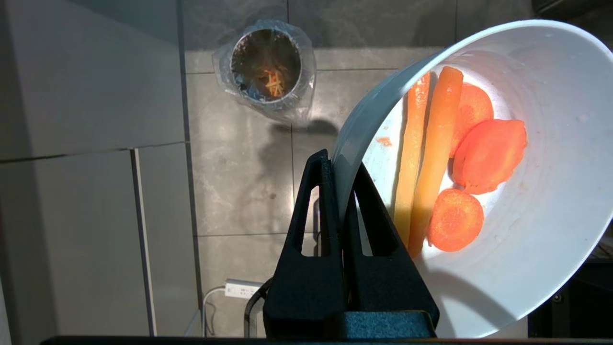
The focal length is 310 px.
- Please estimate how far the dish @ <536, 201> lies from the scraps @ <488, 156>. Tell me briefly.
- Around 1.7 inches.
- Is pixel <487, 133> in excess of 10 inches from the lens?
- no
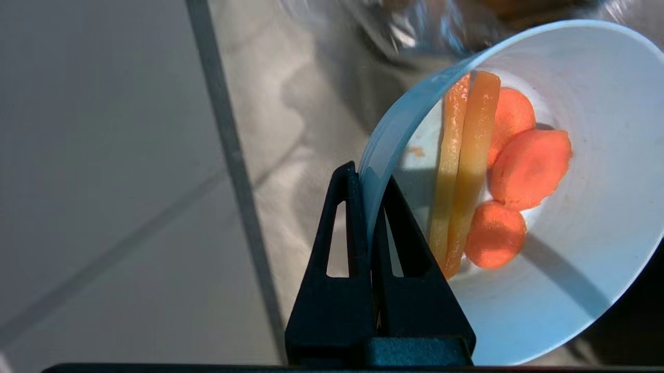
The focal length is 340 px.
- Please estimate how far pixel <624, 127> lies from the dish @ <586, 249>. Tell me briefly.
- Around 2.1 inches.
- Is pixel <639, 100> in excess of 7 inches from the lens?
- no
